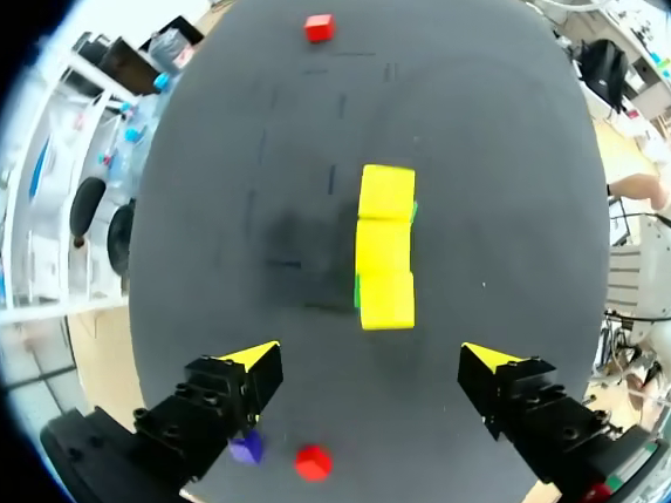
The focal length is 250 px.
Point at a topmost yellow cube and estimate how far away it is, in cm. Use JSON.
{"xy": [387, 192], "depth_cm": 13.9}
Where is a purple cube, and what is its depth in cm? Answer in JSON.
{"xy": [246, 449], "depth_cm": 19.1}
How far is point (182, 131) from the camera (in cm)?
23.4
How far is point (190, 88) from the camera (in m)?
0.24
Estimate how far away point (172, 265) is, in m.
0.23
